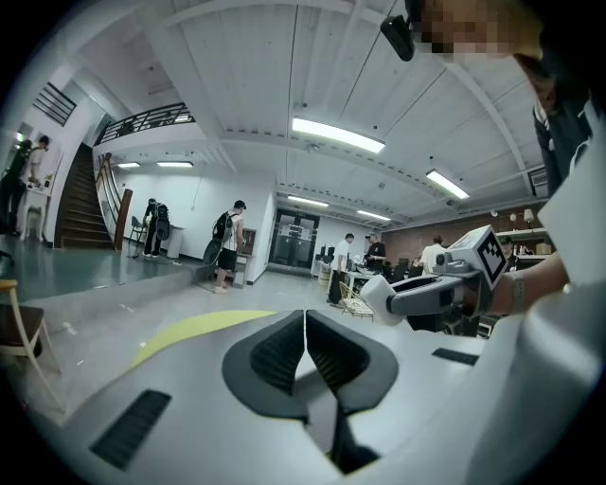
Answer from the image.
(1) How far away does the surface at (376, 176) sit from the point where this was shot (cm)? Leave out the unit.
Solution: 282.2
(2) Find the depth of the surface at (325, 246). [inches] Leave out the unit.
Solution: 185.6
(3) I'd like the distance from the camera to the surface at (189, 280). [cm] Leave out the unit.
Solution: 219.1
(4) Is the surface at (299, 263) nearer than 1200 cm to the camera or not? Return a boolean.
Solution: true
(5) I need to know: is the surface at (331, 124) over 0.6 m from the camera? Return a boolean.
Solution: true
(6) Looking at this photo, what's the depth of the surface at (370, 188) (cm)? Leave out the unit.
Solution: 337.4
